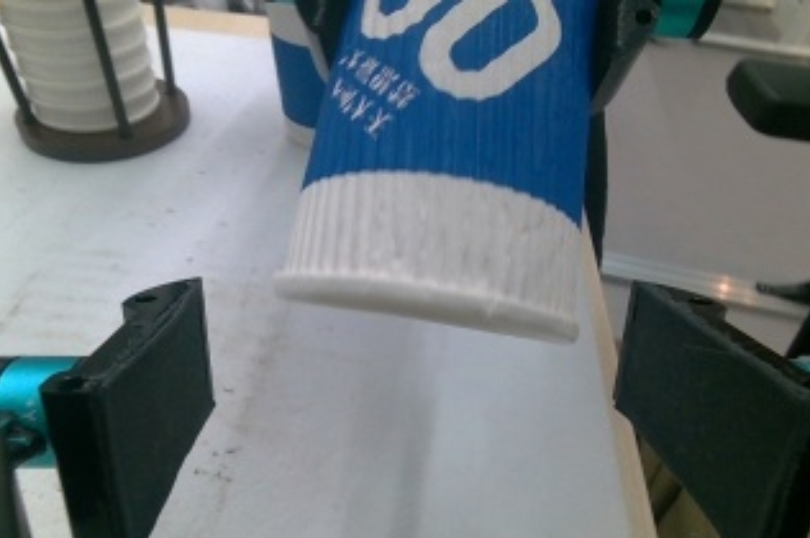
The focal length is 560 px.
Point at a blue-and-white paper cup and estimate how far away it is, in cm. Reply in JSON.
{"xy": [442, 211], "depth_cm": 9.5}
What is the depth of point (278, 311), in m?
0.257
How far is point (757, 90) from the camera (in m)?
0.348
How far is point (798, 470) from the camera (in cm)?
5.8
